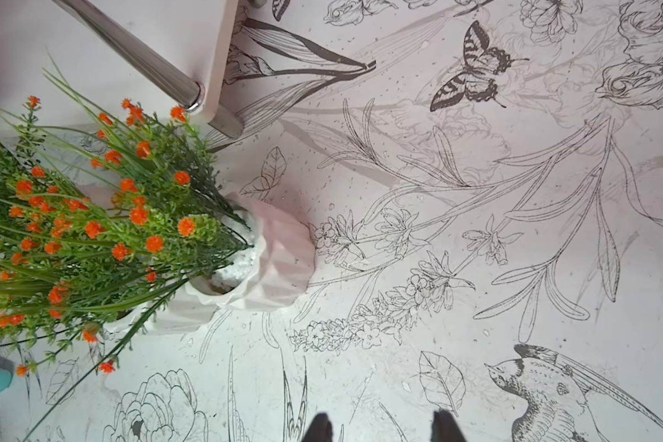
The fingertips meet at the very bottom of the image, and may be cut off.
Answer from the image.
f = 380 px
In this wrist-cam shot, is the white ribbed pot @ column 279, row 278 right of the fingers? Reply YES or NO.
NO.
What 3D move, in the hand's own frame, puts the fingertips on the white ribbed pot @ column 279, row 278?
Left 82 mm; down 86 mm; forward 191 mm.
